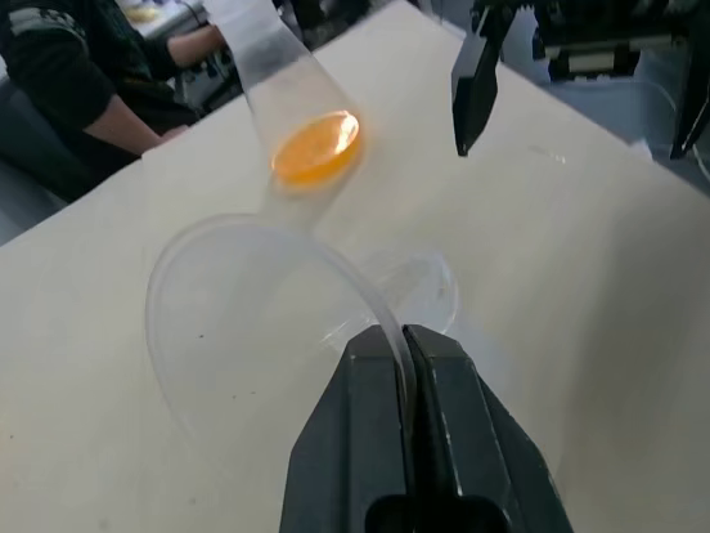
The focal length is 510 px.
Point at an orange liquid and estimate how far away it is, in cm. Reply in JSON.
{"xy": [324, 147], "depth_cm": 46.3}
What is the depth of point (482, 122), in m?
0.25
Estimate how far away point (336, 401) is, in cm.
7.0
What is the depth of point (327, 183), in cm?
46.1
